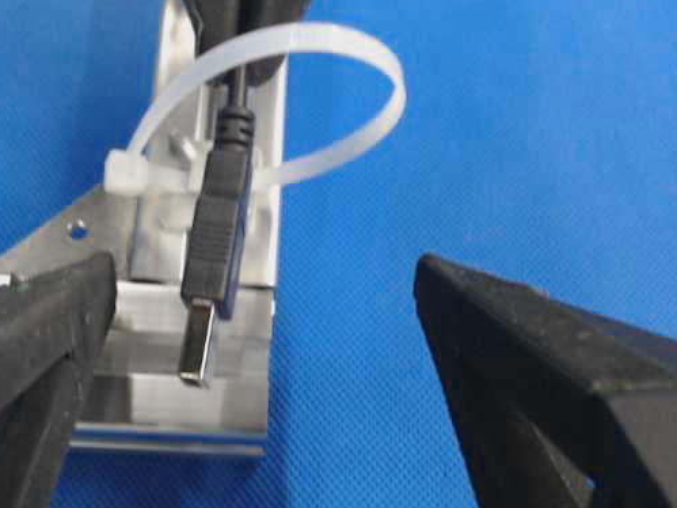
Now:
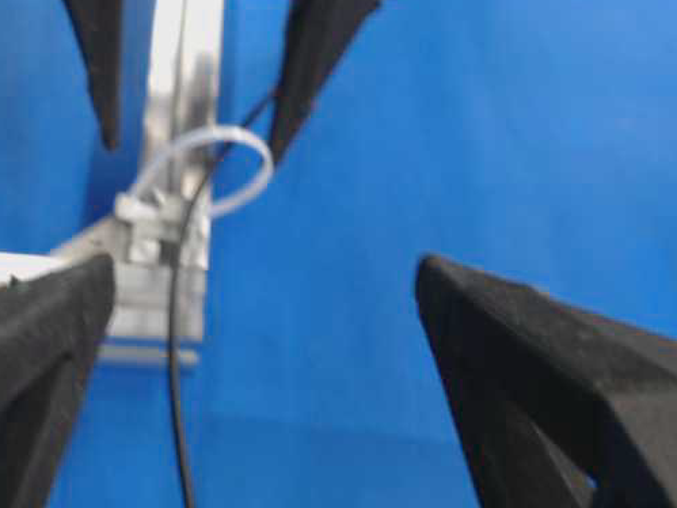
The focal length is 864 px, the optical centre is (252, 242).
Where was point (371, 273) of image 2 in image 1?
[570, 260]
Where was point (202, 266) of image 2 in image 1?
[269, 283]
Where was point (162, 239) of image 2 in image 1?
[193, 231]
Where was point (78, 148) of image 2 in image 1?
[60, 47]
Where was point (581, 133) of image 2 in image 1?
out of view
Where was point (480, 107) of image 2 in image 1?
out of view
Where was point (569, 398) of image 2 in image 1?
on the gripper
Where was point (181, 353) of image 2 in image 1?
[232, 449]
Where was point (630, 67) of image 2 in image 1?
out of view
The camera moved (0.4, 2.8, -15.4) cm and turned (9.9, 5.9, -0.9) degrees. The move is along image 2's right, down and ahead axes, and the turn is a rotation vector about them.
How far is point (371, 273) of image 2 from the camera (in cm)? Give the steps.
In image 1: (570, 260)
Lens distortion: small
With the camera's turn undone = (570, 260) rotated by (-9.9, -5.9, 0.9) degrees = (476, 413)
Disparity in y = 413 − 273 = 140 px
Pixels from centre = 413 − 242 = 171 px
Depth = (focal length × move down − pixels from centre × move ahead) / disparity = (864 × 2.8 − 171 × (-15.4)) / 140 = (2419.2 − (-2633.4)) / 140 = 5052.6 / 140 = 36.1 cm
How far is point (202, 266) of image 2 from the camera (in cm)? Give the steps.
In image 1: (269, 283)
Lens distortion: small
With the camera's turn undone = (269, 283) rotated by (-9.9, -5.9, 0.9) degrees = (177, 435)
Disparity in y = 435 − 266 = 169 px
Pixels from centre = 435 − 242 = 193 px
Depth = (focal length × move down − pixels from centre × move ahead) / disparity = (864 × 2.8 − 193 × (-15.4)) / 169 = (2419.2 − (-2972.2)) / 169 = 5391.4 / 169 = 31.9 cm
